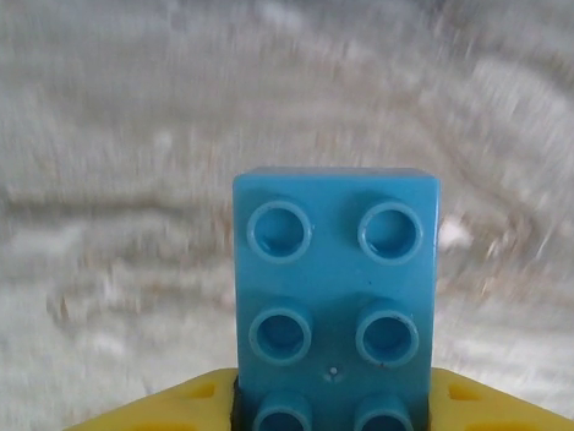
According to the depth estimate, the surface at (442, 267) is 276 millimeters from the camera.
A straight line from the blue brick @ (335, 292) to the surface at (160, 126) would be 234 millimeters long.
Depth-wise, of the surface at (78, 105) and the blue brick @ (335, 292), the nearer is the blue brick @ (335, 292).
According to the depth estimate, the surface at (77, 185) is 272 millimeters from the camera.
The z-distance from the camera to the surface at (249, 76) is 300 millimeters.
